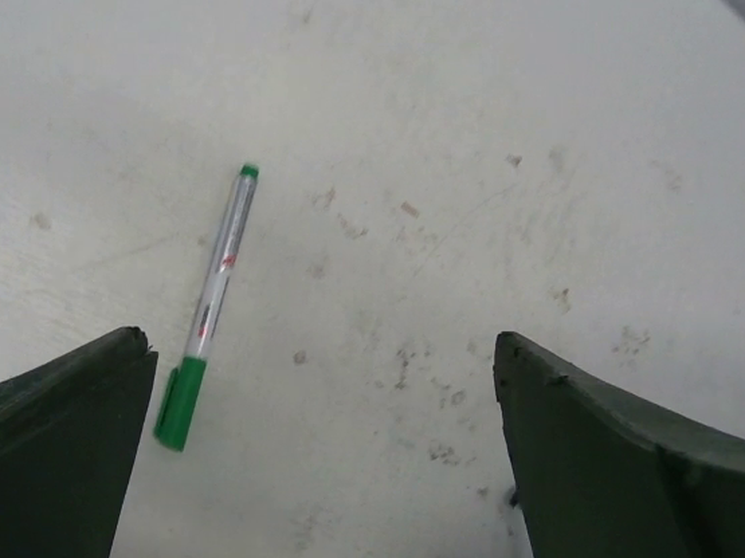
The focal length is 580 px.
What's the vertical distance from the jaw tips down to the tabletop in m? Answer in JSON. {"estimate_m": 0.144}
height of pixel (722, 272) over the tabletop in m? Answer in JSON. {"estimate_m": 0.000}
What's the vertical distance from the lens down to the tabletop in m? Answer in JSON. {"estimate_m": 0.283}
